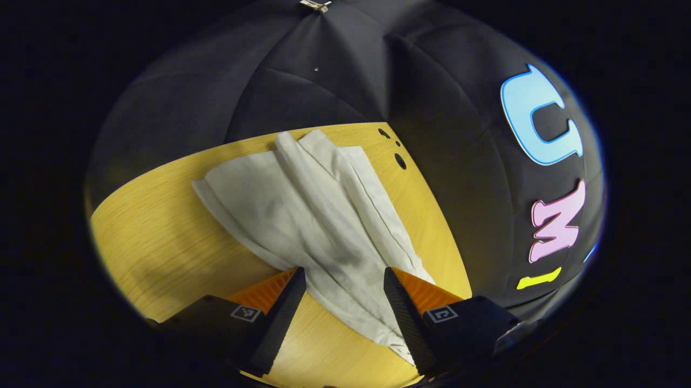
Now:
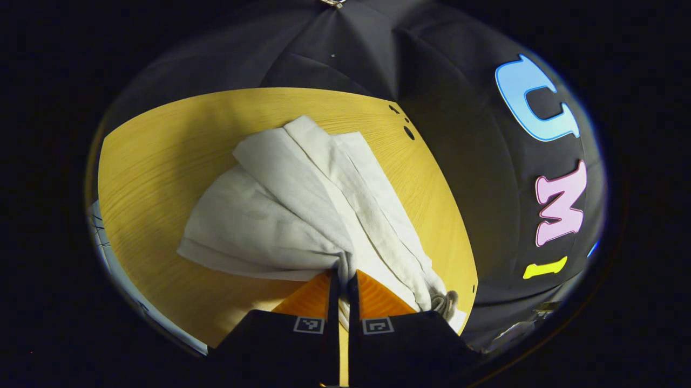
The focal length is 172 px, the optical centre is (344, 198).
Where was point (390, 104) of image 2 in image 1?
[379, 127]
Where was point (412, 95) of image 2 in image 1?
[405, 113]
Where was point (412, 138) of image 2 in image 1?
[404, 167]
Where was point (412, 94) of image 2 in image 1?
[405, 112]
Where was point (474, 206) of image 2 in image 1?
[468, 229]
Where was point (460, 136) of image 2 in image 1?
[456, 160]
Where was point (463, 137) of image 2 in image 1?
[460, 162]
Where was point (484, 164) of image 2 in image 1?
[480, 189]
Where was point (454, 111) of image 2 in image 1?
[451, 133]
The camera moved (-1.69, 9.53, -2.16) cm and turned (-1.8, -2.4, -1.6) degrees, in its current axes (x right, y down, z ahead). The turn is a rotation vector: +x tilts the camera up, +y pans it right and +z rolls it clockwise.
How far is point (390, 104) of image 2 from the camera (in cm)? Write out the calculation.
Same point in image 1: (379, 127)
Lens distortion: too large to triangulate
Depth by eye ≈ 46.5 cm
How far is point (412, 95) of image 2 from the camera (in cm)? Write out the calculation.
Same point in image 1: (405, 113)
Lens distortion: too large to triangulate
Depth by eye ≈ 46.3 cm
